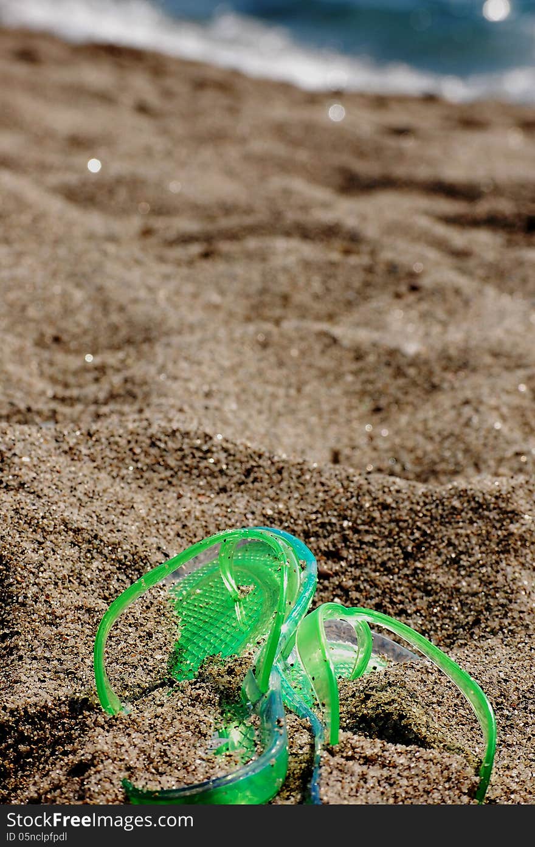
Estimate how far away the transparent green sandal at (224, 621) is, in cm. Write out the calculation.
Endpoints: (222, 532), (222, 805)
Physical span: about 13.9 cm
Span in the image = 805 - 532 = 273 px
Focal length: about 1950 px
Depth = focal length * physical span / span in the image = 1950 * 13.9 / 273 = 99.3 cm
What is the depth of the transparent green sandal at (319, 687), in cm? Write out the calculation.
Endpoints: (284, 704), (490, 704)
Physical span: about 10.2 cm
Span in the image = 490 - 284 = 206 px
Depth = focal length * physical span / span in the image = 1950 * 10.2 / 206 = 96.6 cm
